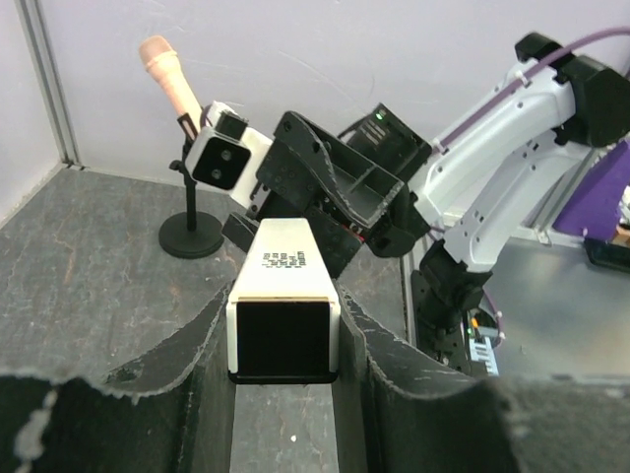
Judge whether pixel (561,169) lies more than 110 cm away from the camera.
nope
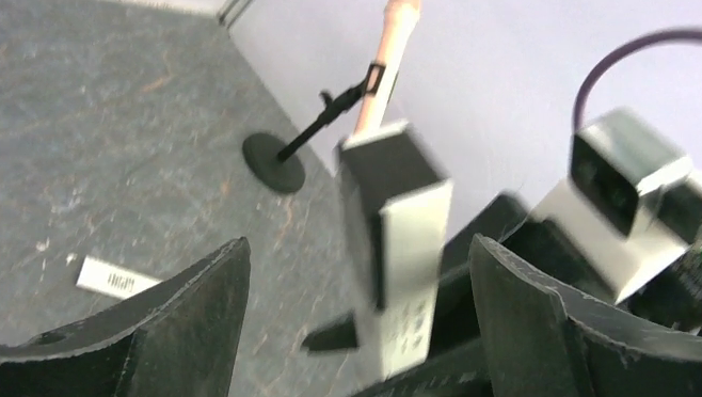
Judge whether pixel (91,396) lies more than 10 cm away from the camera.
nope
